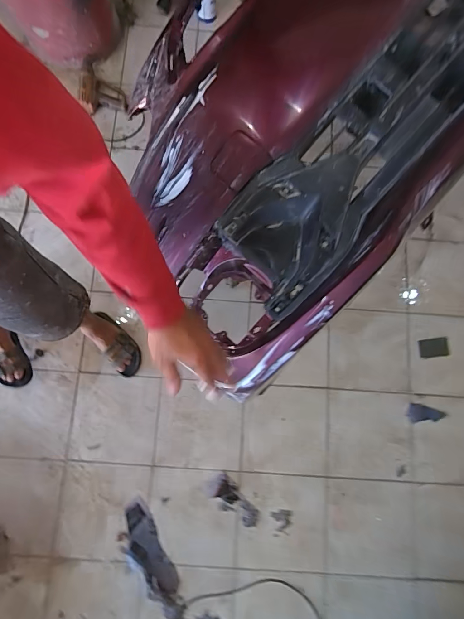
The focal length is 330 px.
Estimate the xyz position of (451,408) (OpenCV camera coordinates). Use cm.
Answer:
(78.4, 35.1, 118.5)

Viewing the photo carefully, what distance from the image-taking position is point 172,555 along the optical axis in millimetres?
1081

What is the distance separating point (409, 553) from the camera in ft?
3.646

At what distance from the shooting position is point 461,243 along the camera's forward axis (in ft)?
4.283

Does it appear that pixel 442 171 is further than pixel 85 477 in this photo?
No

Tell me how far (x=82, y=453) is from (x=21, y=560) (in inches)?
14.92

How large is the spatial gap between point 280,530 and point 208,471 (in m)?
0.309

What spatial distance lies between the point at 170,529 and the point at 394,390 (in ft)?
2.954

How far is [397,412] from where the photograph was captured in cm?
117.6

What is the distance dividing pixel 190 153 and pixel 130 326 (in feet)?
2.650

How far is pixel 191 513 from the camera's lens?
110.9cm

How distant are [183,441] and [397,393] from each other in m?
0.773

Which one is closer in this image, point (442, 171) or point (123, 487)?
point (442, 171)

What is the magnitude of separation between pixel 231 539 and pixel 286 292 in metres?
0.970

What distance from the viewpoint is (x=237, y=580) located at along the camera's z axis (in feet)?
3.501

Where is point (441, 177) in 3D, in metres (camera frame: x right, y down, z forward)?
(0.286, -0.180, 0.453)

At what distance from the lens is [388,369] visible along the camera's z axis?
1199 mm

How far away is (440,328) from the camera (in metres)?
1.249

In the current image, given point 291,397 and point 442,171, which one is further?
point 291,397

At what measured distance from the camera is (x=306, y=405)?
1.184 metres

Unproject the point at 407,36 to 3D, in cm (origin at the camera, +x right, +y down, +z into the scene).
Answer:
(25.7, -40.0, 48.8)
